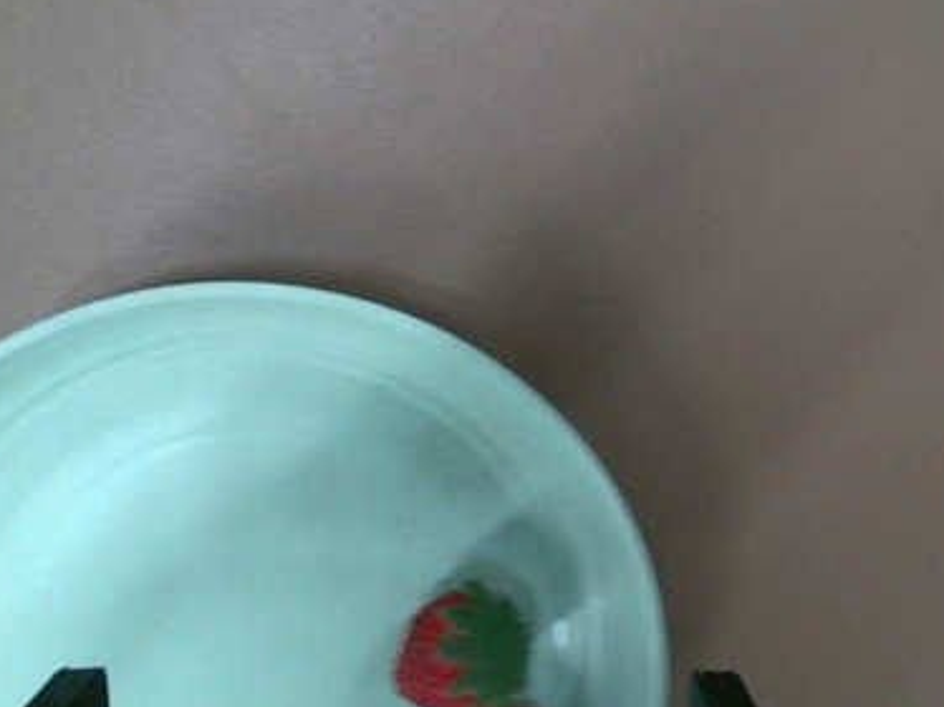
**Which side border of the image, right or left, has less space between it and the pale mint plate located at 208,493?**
Left.

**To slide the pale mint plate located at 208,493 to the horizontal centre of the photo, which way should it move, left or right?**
Right.

